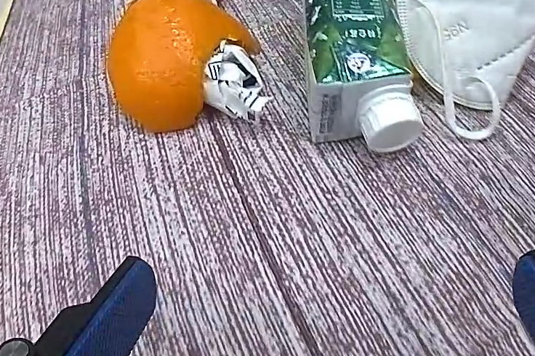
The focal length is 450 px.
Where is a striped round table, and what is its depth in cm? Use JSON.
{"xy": [334, 298], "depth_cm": 16.5}
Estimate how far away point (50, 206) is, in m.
0.190
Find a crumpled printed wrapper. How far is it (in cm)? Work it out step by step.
Pixel: (235, 80)
Opposite edges: (222, 112), (250, 56)
Apparent size = √((250 − 222)² + (112 − 56)²) = 63 px
Physical size ≈ 3.3 cm
Depth = focal length × physical size ÷ apparent size = 450 × 3.3 ÷ 63 = 23.6 cm
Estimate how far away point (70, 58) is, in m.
0.282
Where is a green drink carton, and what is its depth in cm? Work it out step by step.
Pixel: (352, 36)
Opposite edges: (307, 45), (403, 43)
Apparent size = √((403 − 307)² + (45 − 43)²) = 96 px
Physical size ≈ 4.4 cm
Depth = focal length × physical size ÷ apparent size = 450 × 4.4 ÷ 96 = 20.6 cm
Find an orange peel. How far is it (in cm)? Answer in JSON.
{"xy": [163, 58], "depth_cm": 21.4}
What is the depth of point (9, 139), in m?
0.222
